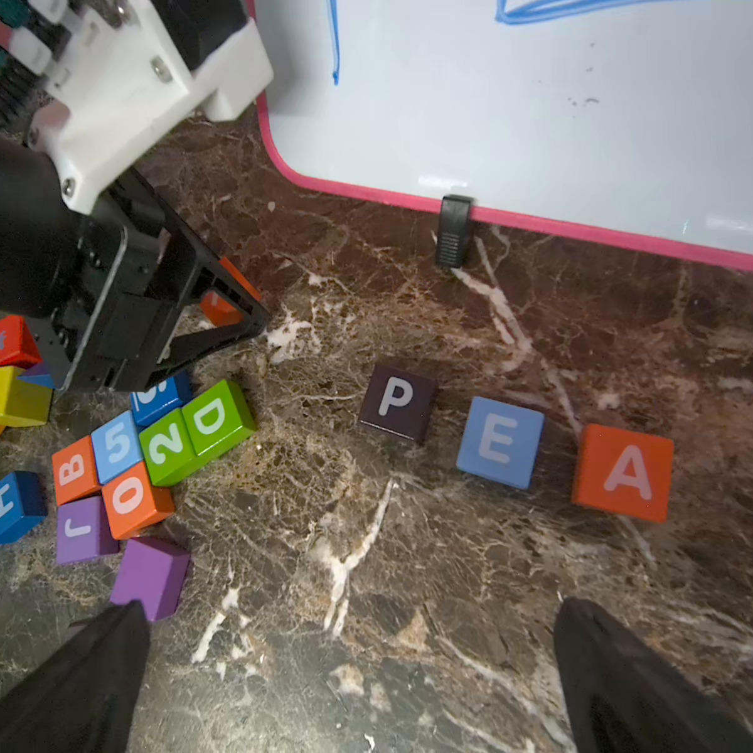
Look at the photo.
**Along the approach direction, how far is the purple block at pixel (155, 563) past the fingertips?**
Approx. 9.0cm

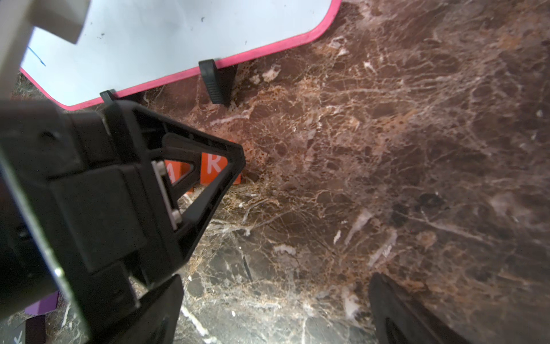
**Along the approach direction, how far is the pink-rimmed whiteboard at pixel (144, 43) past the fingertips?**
Approx. 13.1cm

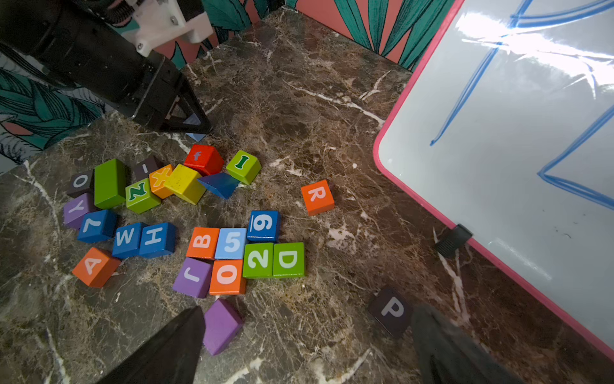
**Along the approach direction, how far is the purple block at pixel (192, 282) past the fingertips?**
Approx. 8.8cm

